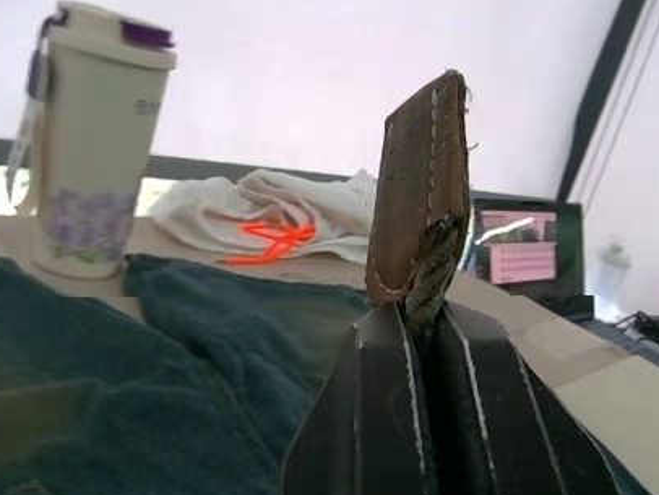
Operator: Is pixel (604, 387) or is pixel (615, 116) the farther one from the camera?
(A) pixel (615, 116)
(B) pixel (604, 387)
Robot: (A)
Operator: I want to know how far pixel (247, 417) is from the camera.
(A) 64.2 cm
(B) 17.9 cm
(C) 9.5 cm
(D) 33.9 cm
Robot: (D)
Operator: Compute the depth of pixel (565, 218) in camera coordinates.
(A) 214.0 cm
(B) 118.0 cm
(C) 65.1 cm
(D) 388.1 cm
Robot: (B)
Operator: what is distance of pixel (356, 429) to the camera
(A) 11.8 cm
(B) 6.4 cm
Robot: (B)
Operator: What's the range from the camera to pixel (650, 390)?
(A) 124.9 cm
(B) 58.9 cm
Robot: (B)
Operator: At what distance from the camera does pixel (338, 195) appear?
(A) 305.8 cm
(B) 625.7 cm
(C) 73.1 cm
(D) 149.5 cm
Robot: (C)
